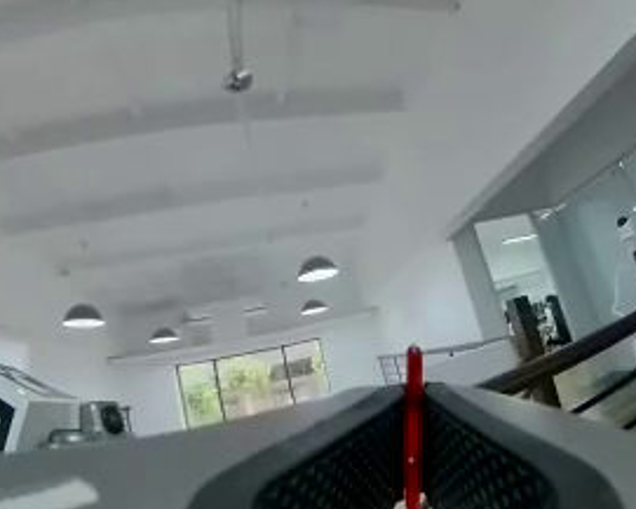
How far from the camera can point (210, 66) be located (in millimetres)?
3116

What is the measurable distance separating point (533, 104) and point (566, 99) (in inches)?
11.61

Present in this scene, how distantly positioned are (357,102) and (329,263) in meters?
2.101

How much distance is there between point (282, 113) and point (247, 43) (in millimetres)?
960

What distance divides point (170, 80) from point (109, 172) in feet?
5.590

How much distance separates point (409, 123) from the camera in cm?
390.1

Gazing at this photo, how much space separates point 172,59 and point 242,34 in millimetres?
706

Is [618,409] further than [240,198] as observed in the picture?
No

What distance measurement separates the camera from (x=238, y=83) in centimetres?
215.2

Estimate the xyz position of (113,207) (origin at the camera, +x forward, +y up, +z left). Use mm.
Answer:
(4861, 585, 2874)

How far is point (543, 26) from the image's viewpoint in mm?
1566

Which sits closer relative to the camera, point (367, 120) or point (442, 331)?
point (367, 120)

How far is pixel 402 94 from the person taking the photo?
383.4cm

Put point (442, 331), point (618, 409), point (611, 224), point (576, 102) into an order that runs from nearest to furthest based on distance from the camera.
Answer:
point (576, 102), point (618, 409), point (611, 224), point (442, 331)

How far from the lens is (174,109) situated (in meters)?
3.614

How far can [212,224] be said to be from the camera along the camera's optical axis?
5729 millimetres

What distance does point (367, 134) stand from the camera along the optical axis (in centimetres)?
446.5

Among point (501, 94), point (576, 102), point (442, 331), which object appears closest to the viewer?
point (576, 102)

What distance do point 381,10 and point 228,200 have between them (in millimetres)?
3391

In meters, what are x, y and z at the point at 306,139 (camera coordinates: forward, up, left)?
(4.371, 1.436, 0.183)

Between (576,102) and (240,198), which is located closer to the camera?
(576,102)

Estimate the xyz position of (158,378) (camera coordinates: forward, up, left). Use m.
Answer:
(7.324, -2.566, 3.348)

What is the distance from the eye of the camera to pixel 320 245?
7.088 m
